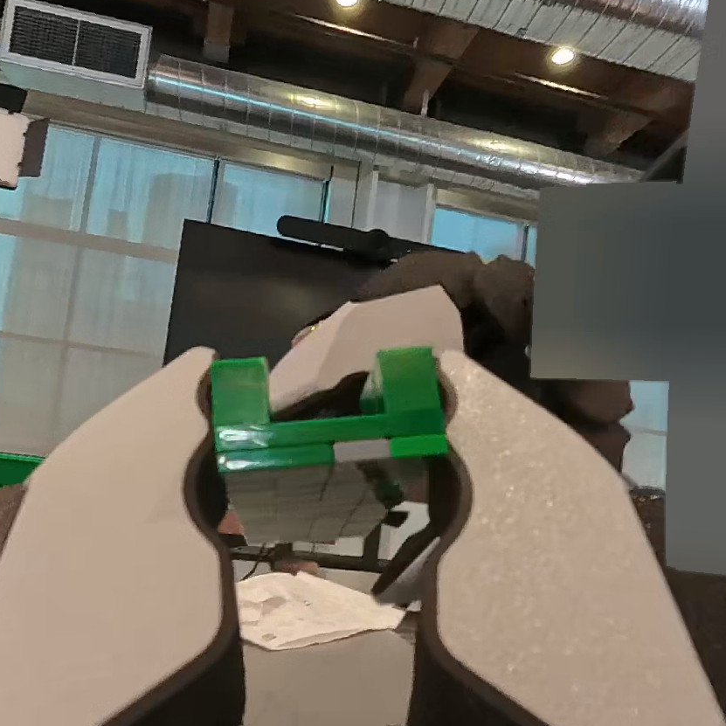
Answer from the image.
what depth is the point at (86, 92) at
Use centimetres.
Approx. 361.2 centimetres
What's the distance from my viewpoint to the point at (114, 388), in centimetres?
Approx. 422.6 centimetres
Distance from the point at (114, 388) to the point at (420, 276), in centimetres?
Approx. 428.3 centimetres
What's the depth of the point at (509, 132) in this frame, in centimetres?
Approx. 466.4 centimetres
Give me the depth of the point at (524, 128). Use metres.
Approx. 4.656 metres
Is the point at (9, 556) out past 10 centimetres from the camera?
No
